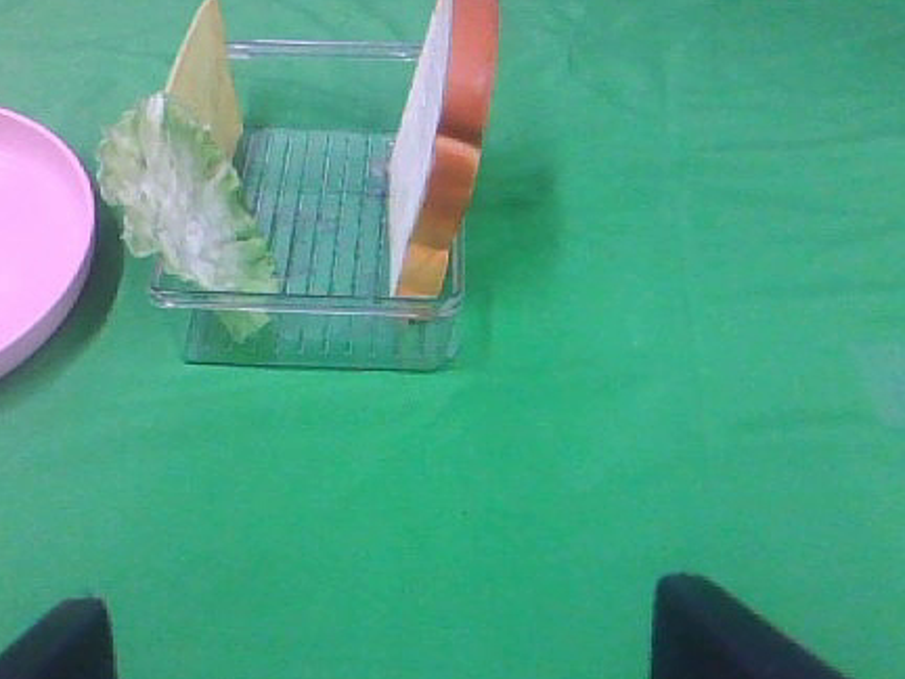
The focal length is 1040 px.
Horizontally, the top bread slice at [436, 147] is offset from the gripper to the right.
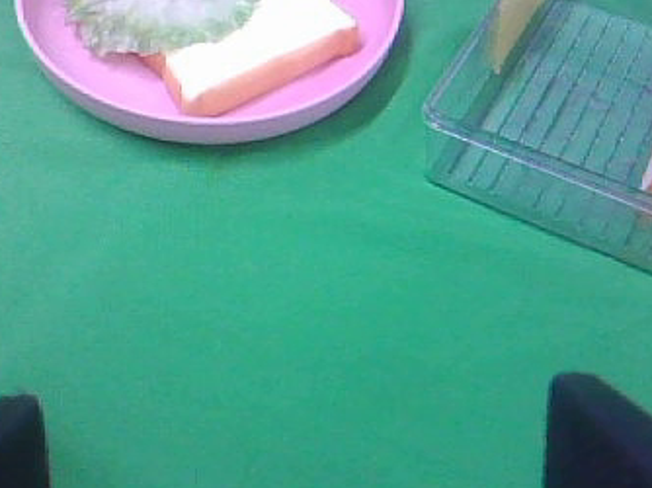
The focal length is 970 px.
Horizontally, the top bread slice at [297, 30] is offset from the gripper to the right.
